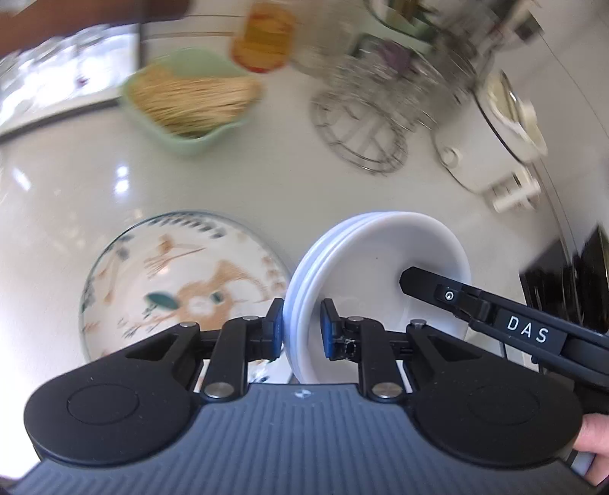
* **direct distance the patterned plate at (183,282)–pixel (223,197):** 11.0 cm
